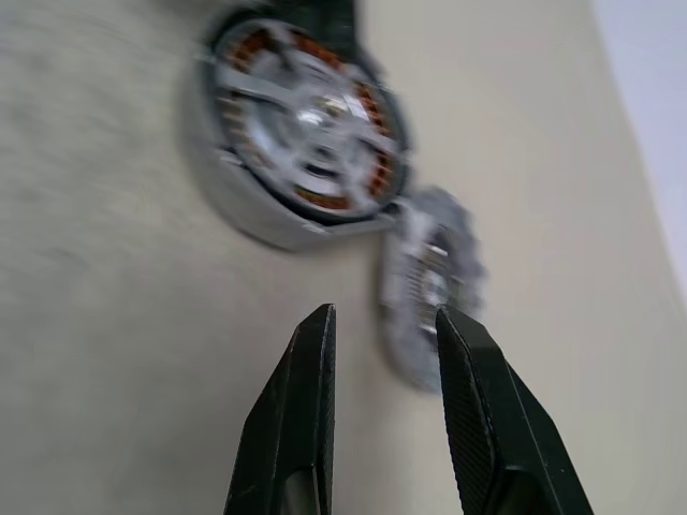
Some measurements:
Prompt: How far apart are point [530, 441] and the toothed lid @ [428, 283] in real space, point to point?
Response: 123 millimeters

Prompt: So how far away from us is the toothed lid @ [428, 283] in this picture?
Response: Somewhere near 185 millimeters.

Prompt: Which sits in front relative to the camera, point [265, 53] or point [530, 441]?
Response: It's point [530, 441].

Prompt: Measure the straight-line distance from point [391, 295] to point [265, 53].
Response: Around 100 millimeters.

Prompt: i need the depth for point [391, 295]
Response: Around 168 millimeters.

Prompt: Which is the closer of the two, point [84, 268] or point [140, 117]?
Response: Point [84, 268] is in front.

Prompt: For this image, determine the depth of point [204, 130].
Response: The depth is 134 millimeters.

